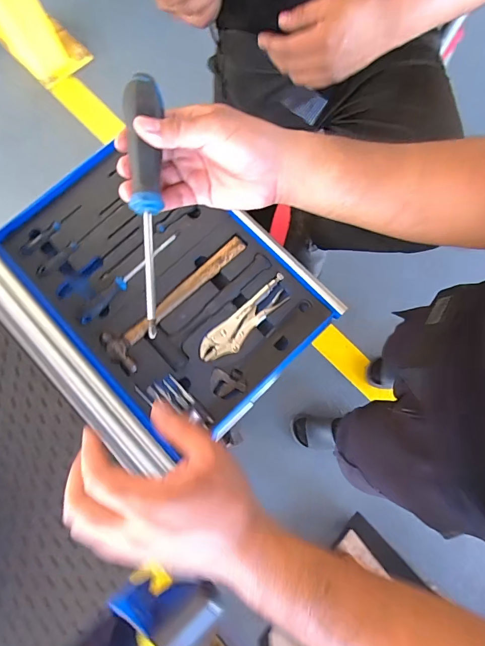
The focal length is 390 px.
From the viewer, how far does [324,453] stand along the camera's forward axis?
1312 mm

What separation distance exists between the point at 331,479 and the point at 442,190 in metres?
1.165

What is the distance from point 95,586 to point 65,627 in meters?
0.037

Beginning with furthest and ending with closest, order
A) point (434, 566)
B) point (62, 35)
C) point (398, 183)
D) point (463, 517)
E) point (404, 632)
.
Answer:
point (62, 35) > point (434, 566) > point (463, 517) > point (398, 183) > point (404, 632)

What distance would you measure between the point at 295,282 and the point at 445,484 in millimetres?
420

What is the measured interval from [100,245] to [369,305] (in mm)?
889

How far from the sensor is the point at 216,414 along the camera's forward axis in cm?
71.5

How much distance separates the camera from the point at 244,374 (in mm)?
727

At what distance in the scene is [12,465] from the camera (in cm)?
40.2

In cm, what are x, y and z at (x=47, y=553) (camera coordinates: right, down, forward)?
(-18.5, 21.9, 37.9)

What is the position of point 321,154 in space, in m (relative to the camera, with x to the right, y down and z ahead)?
(0.068, -0.146, 0.330)

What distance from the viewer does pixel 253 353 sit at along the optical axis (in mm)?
736

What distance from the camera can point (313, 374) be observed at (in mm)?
1380

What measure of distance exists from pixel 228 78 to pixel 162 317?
1.474 ft

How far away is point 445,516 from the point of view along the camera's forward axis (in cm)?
56.0

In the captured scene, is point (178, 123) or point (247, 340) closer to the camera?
point (178, 123)

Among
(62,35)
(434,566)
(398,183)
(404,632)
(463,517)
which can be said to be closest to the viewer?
(404,632)

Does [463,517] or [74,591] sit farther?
[463,517]

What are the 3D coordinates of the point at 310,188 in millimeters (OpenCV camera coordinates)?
(61, -120, 343)

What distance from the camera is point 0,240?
2.691 feet

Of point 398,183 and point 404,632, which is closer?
point 404,632

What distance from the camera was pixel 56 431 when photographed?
41.1 centimetres

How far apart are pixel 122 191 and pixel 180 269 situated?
488 mm
